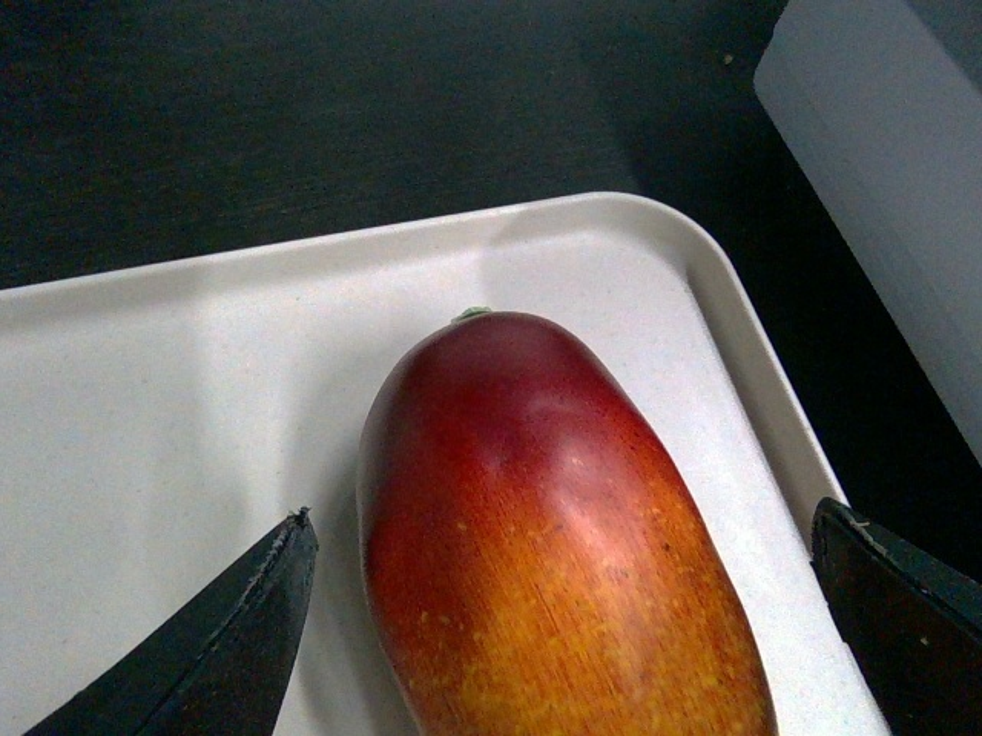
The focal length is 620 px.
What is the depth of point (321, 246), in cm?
17.1
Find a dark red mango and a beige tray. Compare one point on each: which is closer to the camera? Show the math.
Dark red mango: at (553, 537), depth ≈ 8.9 cm
Beige tray: at (184, 384), depth ≈ 15.9 cm
Comparison: 8.9 < 15.9
Answer: dark red mango
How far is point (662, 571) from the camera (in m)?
0.090
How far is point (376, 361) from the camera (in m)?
0.167
